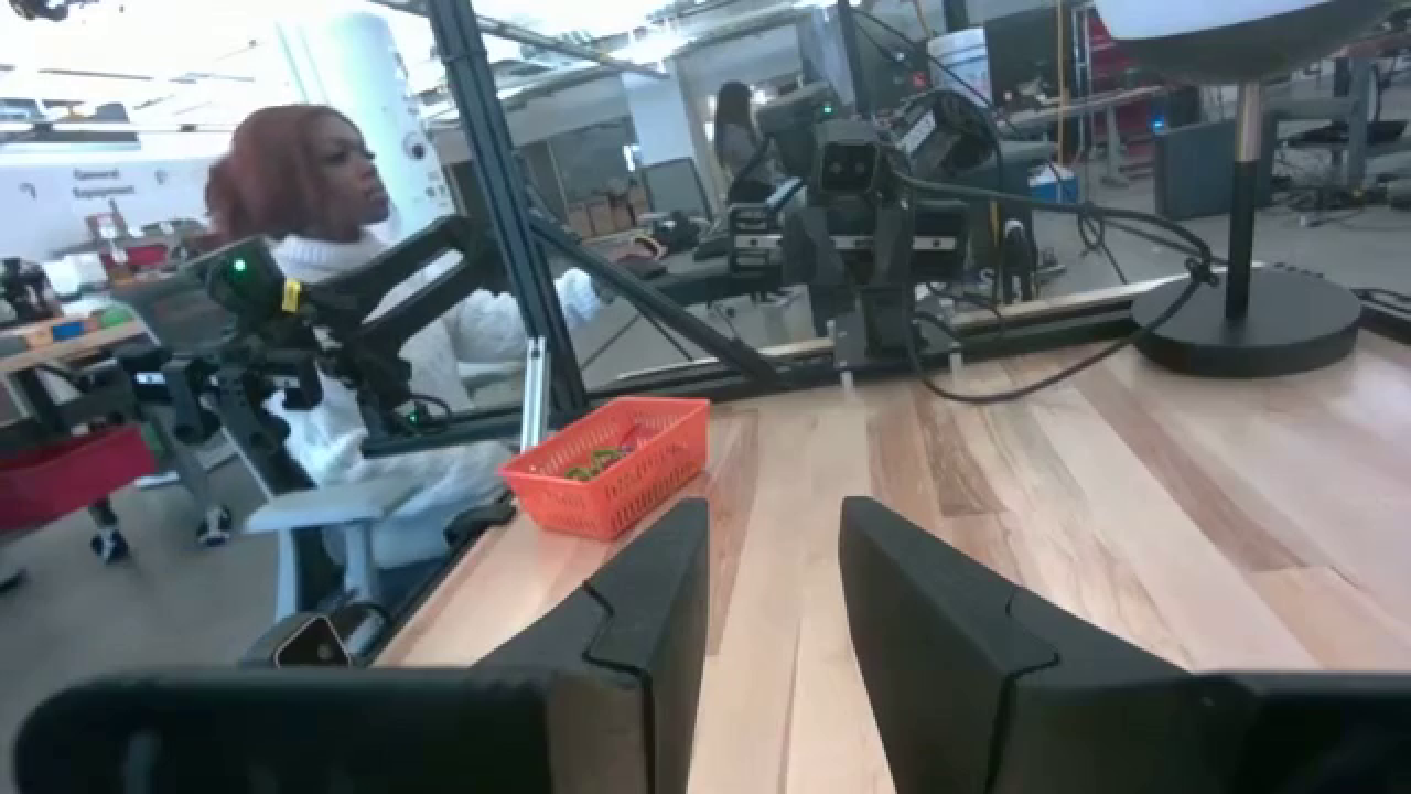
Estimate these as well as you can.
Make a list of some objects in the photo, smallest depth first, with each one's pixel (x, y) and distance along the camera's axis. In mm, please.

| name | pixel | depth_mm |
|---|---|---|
| black round lamp base | [1295, 323] | 538 |
| orange plastic basket | [669, 437] | 564 |
| red plastic bin | [40, 486] | 2591 |

